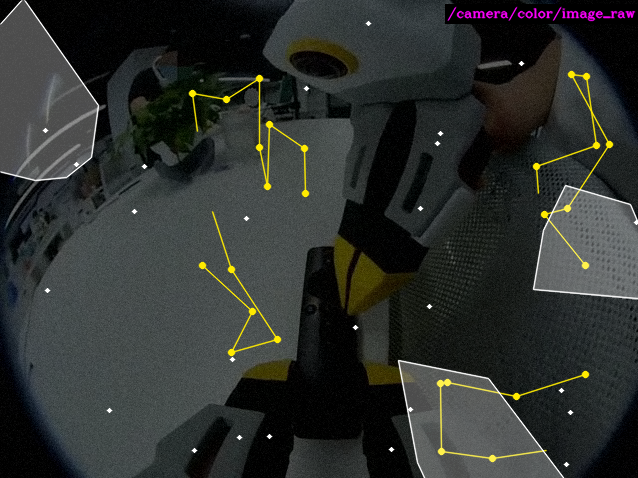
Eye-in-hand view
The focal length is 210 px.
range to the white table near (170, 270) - 19.1 centimeters
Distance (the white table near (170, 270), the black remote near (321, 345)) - 19.8 centimeters
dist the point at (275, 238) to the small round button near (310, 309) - 11.2 centimeters
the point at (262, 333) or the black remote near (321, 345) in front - the black remote near (321, 345)
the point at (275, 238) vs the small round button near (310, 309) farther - the point at (275, 238)
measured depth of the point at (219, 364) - 12.0 centimeters
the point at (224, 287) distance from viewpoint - 17.4 centimeters
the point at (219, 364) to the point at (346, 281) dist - 10.7 centimeters
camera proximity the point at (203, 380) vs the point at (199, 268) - the point at (203, 380)
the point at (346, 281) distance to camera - 11.8 centimeters
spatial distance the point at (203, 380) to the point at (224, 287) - 8.8 centimeters
